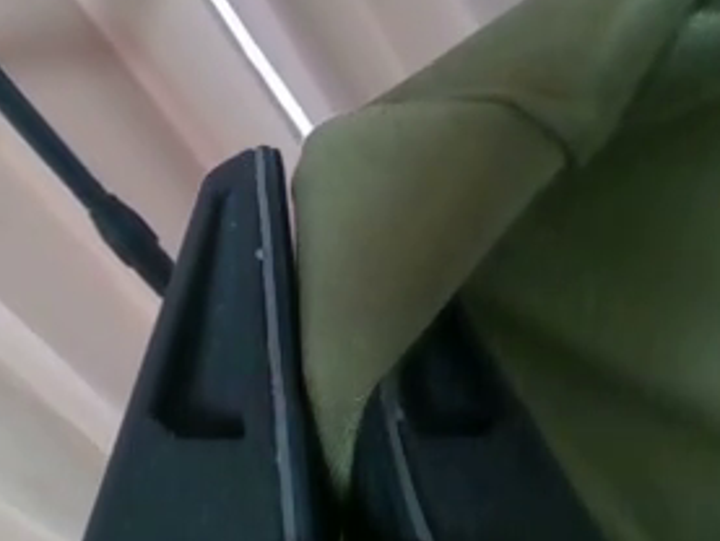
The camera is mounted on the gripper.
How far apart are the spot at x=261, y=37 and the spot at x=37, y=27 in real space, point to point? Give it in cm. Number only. 21.2
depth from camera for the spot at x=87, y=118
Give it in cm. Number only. 82.6
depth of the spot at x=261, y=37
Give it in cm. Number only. 80.2
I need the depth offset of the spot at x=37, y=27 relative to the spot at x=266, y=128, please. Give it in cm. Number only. -12.0
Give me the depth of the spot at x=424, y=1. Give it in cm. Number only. 83.6
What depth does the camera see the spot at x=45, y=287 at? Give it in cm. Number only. 93.1
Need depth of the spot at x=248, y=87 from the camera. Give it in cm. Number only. 84.0
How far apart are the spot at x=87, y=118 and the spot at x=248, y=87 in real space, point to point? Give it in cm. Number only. 16.6
